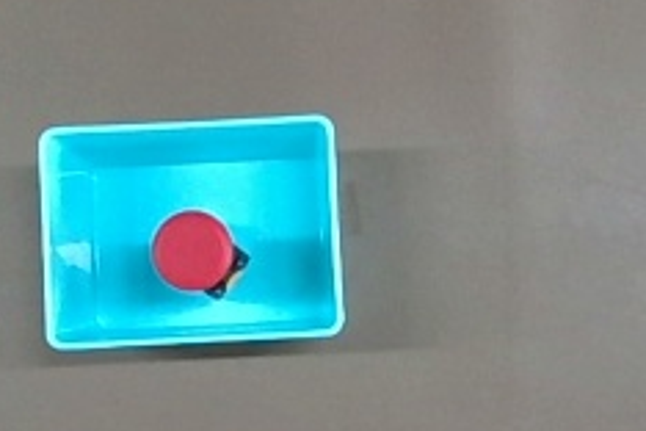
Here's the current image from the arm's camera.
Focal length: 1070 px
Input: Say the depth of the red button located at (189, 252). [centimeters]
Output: 51.0 centimeters
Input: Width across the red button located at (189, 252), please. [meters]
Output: 0.038 meters
